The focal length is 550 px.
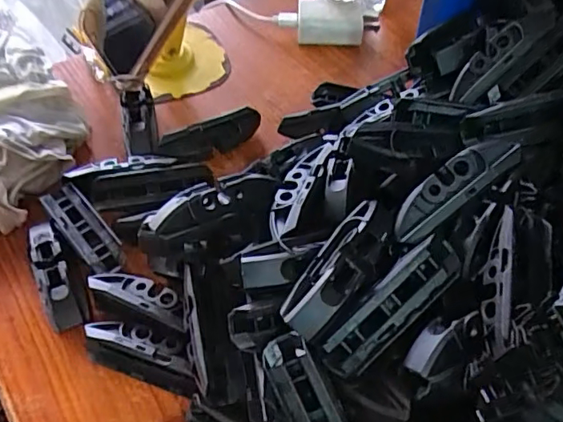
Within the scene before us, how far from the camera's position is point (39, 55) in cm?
39.8

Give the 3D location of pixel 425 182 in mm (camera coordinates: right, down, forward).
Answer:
(66, -13, 245)

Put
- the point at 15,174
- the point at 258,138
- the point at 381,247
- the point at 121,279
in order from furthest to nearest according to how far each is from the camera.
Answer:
the point at 258,138 → the point at 15,174 → the point at 121,279 → the point at 381,247

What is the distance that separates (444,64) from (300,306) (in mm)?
172

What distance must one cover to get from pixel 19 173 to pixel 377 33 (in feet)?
0.991

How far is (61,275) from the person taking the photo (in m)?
0.301

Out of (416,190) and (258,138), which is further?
(258,138)

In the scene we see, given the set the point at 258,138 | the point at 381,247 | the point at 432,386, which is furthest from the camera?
the point at 258,138

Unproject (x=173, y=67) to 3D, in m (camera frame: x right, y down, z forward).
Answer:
(-0.084, -0.111, 0.425)

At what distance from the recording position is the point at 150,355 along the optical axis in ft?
0.883

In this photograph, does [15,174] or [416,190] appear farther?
[15,174]

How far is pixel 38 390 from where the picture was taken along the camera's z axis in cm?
28.3

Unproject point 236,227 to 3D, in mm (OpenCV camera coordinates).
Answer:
(-23, 8, 279)

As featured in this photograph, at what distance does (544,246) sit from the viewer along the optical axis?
22.0cm

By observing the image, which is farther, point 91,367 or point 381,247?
point 91,367

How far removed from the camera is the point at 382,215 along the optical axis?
9.65 inches

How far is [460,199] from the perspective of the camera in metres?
0.241

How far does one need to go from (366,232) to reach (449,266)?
0.040 m

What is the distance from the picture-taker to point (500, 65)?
286 mm

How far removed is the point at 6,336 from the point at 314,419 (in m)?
0.176

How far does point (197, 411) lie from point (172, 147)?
0.556 ft

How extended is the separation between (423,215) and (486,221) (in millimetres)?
27

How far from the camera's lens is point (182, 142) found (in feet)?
1.187
